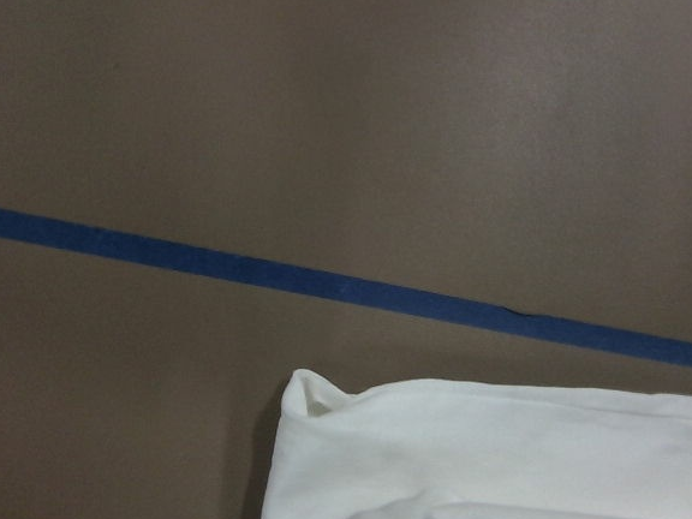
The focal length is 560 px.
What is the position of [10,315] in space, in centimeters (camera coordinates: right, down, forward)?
(-11.5, 1.9, 19.2)

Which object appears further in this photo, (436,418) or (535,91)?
(535,91)

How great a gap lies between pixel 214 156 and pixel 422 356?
10.6 cm

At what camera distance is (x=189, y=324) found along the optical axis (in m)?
0.198

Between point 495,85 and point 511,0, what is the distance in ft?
0.126

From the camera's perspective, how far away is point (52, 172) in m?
0.199

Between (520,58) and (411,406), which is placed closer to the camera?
(411,406)

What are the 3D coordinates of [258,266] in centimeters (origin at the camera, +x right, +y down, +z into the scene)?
(-3.2, 0.2, 20.3)

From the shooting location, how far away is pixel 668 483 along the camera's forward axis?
204mm

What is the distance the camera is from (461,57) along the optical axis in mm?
224

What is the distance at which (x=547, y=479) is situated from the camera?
19.8cm

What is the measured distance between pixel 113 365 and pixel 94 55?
0.112m

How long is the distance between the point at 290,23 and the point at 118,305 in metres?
0.123

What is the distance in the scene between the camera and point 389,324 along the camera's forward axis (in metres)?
0.206

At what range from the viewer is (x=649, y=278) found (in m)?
0.224

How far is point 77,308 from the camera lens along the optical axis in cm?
19.4

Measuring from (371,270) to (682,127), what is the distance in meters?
0.148

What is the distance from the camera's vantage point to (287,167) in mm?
209

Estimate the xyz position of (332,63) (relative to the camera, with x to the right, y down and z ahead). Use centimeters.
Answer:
(-0.5, -7.6, 21.6)

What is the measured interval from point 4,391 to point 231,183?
0.104m

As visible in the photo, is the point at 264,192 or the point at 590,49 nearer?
the point at 264,192
